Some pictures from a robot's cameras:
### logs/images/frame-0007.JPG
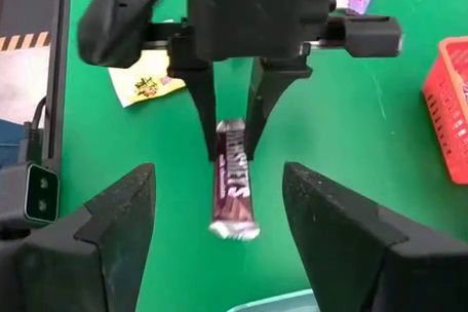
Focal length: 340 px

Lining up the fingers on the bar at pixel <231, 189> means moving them 1.8 centimeters to the right and 6.1 centimeters down.
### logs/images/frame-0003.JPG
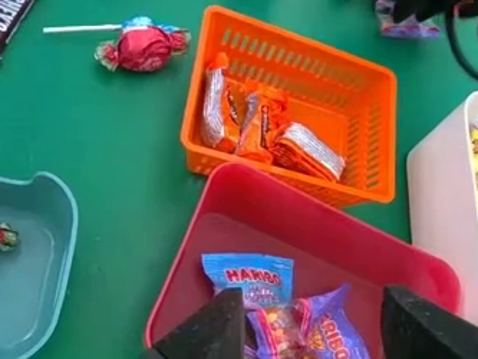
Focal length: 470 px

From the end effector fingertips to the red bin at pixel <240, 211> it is 22.3 centimeters.
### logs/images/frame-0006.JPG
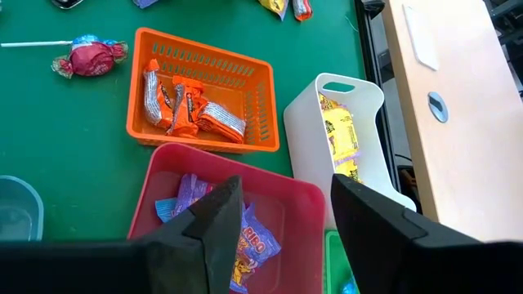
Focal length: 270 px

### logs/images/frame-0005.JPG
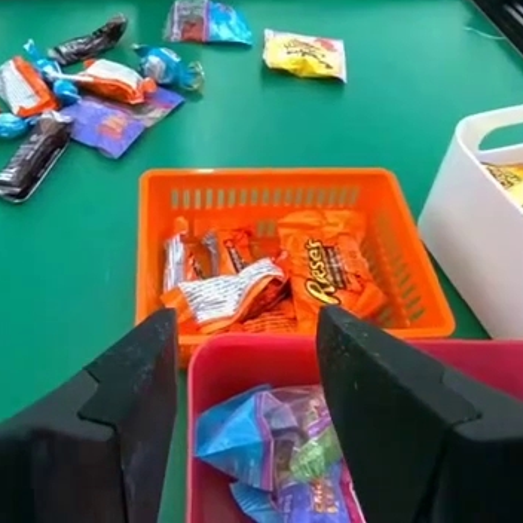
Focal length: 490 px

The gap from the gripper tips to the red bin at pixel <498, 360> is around 17.5 centimeters.
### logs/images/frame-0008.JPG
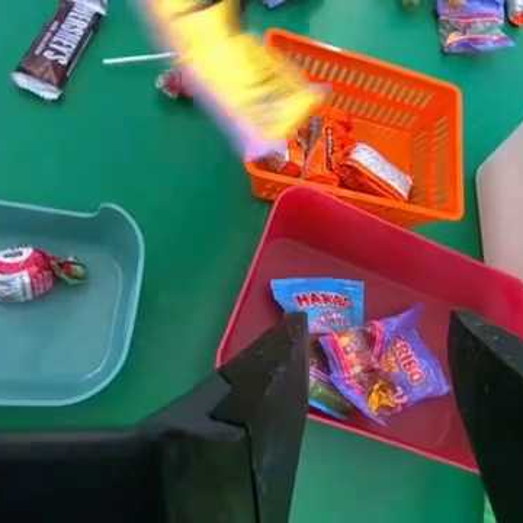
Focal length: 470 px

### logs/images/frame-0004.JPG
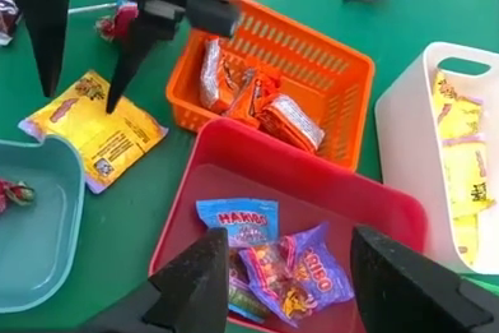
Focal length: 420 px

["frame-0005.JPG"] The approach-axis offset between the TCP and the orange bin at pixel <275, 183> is 19.2 centimeters.
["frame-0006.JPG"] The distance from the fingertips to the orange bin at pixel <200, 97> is 22.7 centimeters.
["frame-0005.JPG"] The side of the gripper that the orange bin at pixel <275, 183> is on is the right.
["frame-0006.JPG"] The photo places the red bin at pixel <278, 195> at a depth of 32.0 centimeters.
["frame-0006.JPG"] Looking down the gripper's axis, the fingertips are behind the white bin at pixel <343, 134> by 24.4 centimeters.
